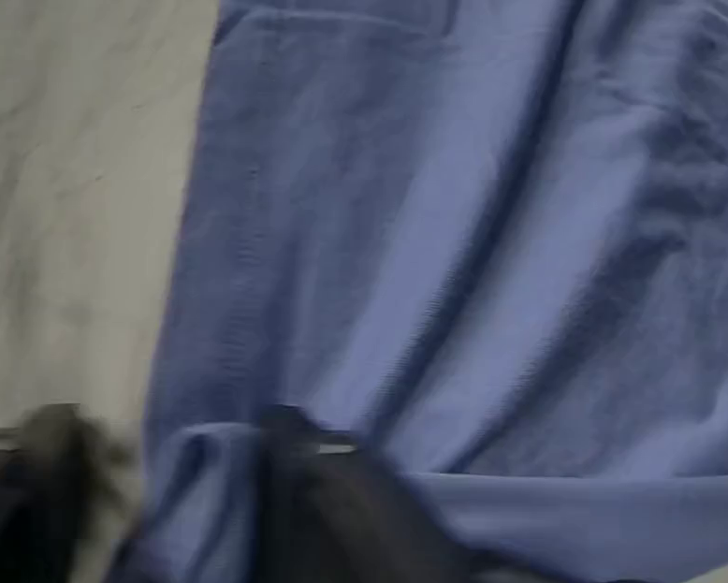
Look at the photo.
Estimate depth: the point at (455, 367). Use a full sentence.
Answer: The z-distance from the camera to the point at (455, 367) is 17 cm.
Under 7 cm from the camera, the point at (194, 166)?
Answer: No.
Straight-line distance, the point at (258, 360) to the point at (319, 19)? Use a full sentence.
Answer: From the point at (258, 360) to the point at (319, 19) it is 10 cm.
Determine the distance from the point at (616, 9) to the point at (455, 367). Use a full sentence.
Answer: The point at (455, 367) lies at a distance from the point at (616, 9) of about 16 cm.
whether the point at (319, 19) is farther from the viewer than the point at (616, 9)
Answer: No.
